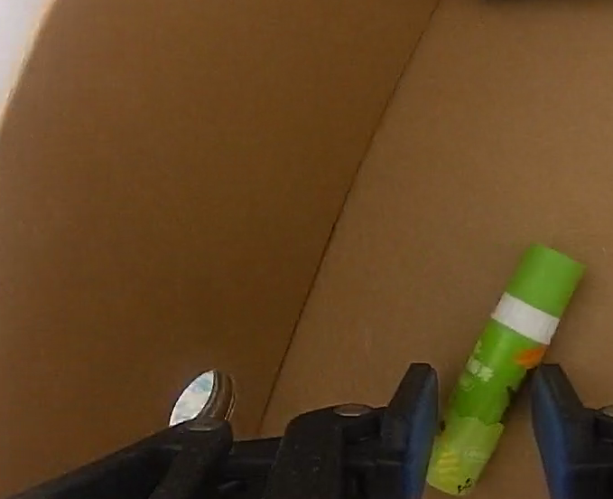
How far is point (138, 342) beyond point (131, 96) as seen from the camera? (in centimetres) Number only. 2.6
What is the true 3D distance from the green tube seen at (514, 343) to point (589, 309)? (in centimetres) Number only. 2.0
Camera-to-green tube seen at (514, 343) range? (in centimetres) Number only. 14.5
